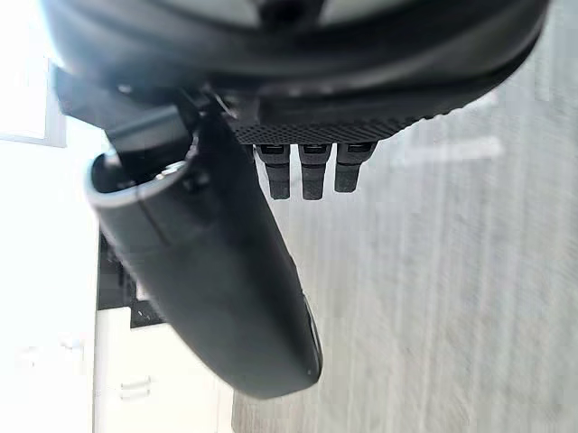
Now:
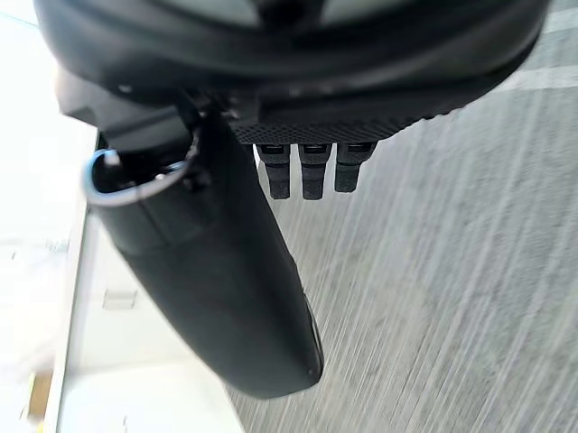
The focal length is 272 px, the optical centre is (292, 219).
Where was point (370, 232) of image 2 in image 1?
[346, 283]
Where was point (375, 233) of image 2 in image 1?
[350, 283]
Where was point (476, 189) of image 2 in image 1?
[416, 242]
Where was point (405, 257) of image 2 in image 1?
[376, 304]
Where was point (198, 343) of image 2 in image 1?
on the gripper
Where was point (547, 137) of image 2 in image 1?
[456, 198]
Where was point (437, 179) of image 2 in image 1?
[387, 235]
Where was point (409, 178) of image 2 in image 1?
[366, 234]
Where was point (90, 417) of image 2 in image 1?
out of view
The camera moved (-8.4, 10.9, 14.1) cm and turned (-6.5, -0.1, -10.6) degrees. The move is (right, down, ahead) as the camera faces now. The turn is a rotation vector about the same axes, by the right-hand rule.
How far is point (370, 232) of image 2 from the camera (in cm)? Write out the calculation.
Match in image 1: (346, 283)
Lens distortion: small
With the camera's turn undone = (346, 283) rotated by (6.5, 0.1, 10.6) degrees = (336, 260)
Shift in x = 336 − 370 = -34 px
Pixels from centre = 336 − 292 = 44 px
Depth = (focal length × move right − pixels from centre × move ahead) ÷ shift = (272 × (-8.4) − 44 × 14.1) ÷ (-34) = (-2284.8 − 620.4) ÷ (-34) = -2905.2 ÷ (-34) = 85.4 cm
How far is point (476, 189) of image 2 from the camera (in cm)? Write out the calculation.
Match in image 1: (416, 242)
Lens distortion: small
With the camera's turn undone = (416, 242) rotated by (6.5, 0.1, 10.6) degrees = (412, 234)
Shift in x = 412 − 476 = -64 px
Pixels from centre = 412 − 292 = 120 px
Depth = (focal length × move right − pixels from centre × move ahead) ÷ shift = (272 × (-8.4) − 120 × 14.1) ÷ (-64) = (-2284.8 − 1692) ÷ (-64) = -3976.8 ÷ (-64) = 62.1 cm
